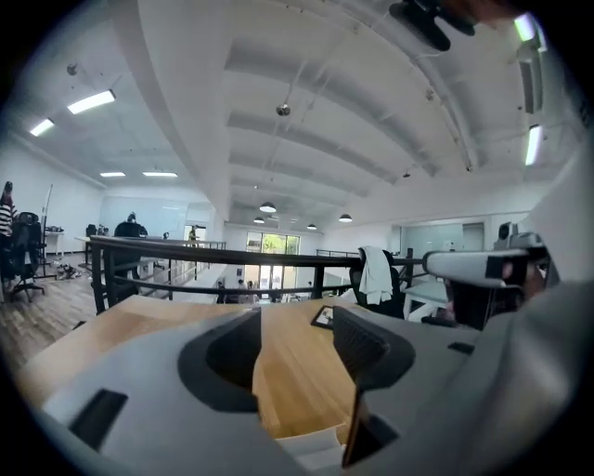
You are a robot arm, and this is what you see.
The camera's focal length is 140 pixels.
<question>What is the distance between the camera and the spot at pixel (x=261, y=353)? Round it. Use a full sentence.</question>
<answer>The estimated depth of the spot at pixel (x=261, y=353) from the camera is 0.3 m.</answer>
<question>From where this photo was taken, how far away is the spot at pixel (x=406, y=204)? Round it. Use a full sentence.</question>
<answer>From where the picture was taken, the spot at pixel (x=406, y=204) is about 4.0 m away.</answer>
<question>What is the direct line distance between the spot at pixel (x=320, y=272) and the dark railing at (x=167, y=248)? Round it. Use a full sentence. Answer "missing" if you can't see it.</question>
<answer>The estimated distance from the dark railing at (x=167, y=248) to the spot at pixel (x=320, y=272) is 0.9 m.</answer>
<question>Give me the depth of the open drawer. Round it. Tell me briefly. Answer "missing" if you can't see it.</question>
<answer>missing</answer>
<question>At which pixel can you see a white cloth, and how far away, in meters? Answer "missing" if you can't see it.</question>
<answer>(x=375, y=274), 0.9 m</answer>
